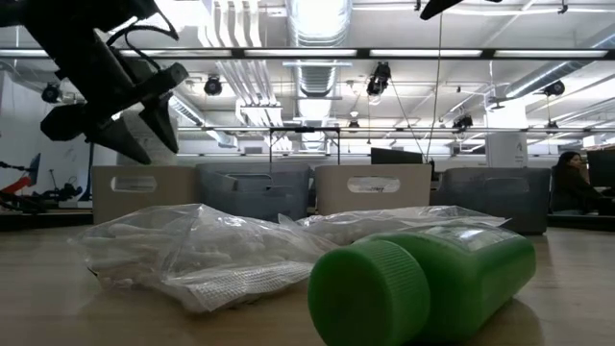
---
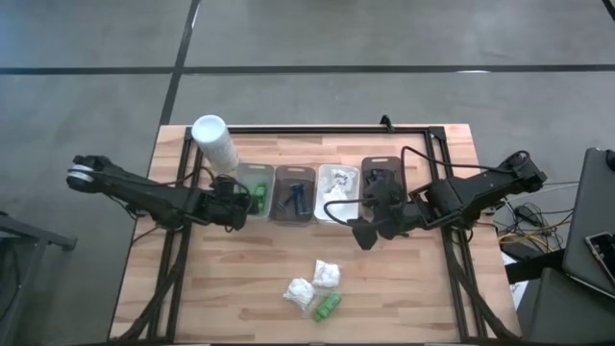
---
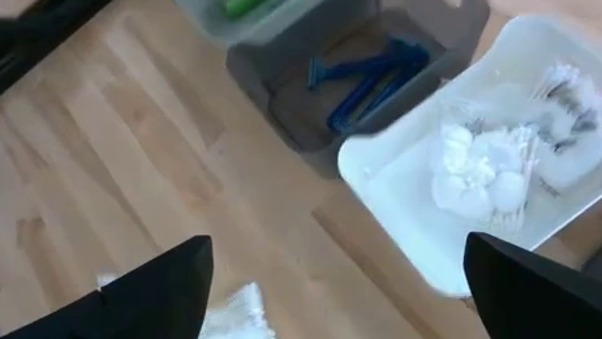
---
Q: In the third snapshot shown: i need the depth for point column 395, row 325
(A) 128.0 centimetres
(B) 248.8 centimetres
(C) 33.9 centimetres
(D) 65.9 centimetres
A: (C)
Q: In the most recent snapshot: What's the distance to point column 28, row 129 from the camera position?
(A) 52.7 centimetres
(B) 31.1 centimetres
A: (A)
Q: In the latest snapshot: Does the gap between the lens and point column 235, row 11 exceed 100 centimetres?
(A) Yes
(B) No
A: (B)
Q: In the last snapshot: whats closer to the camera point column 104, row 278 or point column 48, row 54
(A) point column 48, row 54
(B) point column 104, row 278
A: (B)
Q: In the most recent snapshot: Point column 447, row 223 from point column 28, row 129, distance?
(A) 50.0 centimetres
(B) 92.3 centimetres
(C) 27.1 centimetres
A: (A)
